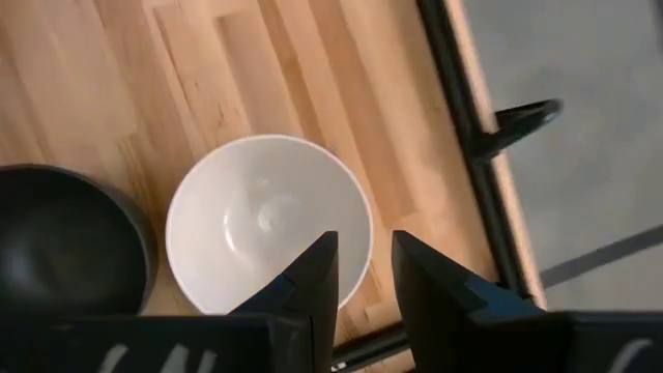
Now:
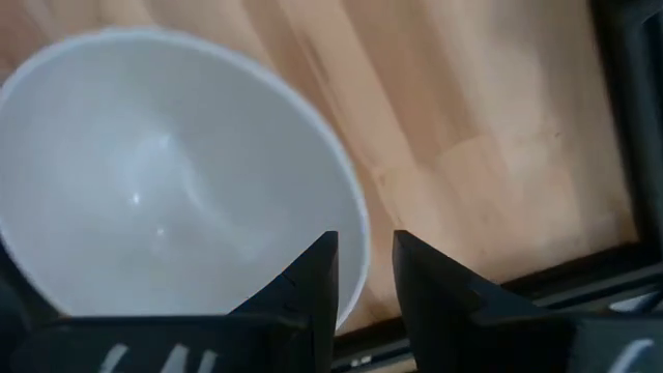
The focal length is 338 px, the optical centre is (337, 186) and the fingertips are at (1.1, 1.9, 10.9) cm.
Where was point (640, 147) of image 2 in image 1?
[491, 223]
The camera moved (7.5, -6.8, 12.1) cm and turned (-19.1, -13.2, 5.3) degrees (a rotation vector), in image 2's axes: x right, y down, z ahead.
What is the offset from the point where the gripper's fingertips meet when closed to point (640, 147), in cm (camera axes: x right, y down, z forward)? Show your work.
Match in image 1: (491, 223)
Lens distortion: small
With the camera's turn undone = (491, 223) rotated by (19.1, 13.2, -5.3) degrees = (603, 84)
Shift in y = 84 − 147 = -63 px
Pixels from centre = 84 − 186 = -102 px
Depth = (focal length × move down − pixels from centre × move ahead) / shift = (338 × (-6.8) − (-102) × 12.1) / (-63) = (-2298.4 − (-1234.2)) / (-63) = -1064.2 / (-63) = 16.9 cm
Right of the camera ≈ 15.4 cm
Down from the camera ≈ -2.0 cm
From the fingertips = (right, down, depth) − fingertips = (15.4, -2.0, 16.9) − (1.1, 1.9, 10.9) = (14.3, -3.9, 6.0) cm
Is that point where the fingertips would close? no
